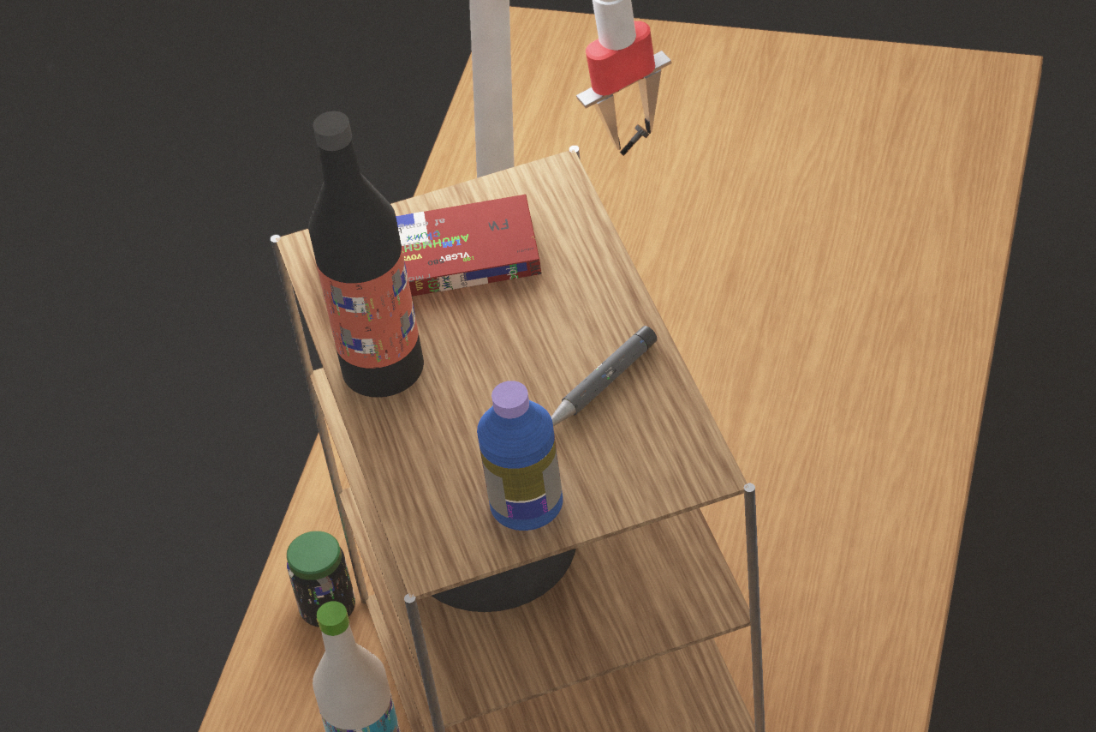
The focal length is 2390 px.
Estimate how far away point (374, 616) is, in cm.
273.8
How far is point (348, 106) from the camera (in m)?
4.526
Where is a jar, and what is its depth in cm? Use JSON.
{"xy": [318, 574], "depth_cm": 266.5}
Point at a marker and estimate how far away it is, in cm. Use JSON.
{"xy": [604, 374], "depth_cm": 214.3}
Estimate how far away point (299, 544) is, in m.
2.689
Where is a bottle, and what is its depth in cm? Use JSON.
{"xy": [350, 680], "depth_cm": 242.4}
